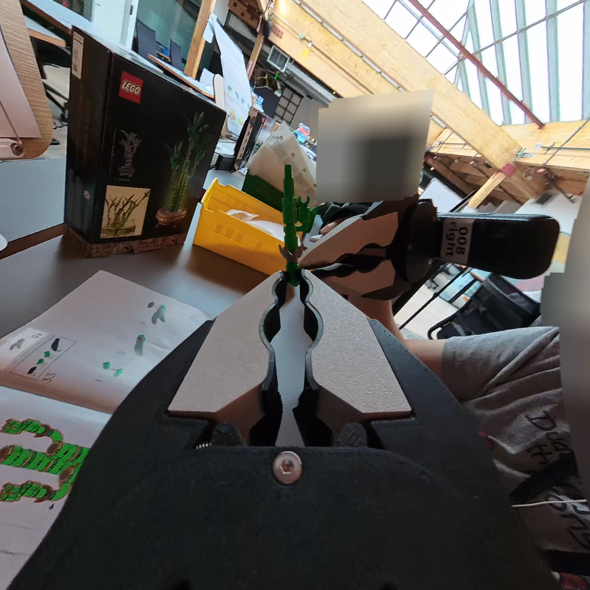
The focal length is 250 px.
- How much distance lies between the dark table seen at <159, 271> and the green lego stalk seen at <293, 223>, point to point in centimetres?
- 38 cm
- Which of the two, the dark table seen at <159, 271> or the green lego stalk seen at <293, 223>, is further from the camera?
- The dark table
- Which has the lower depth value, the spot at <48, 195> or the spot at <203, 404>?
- The spot at <203, 404>
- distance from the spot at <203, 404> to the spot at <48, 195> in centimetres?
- 58 cm
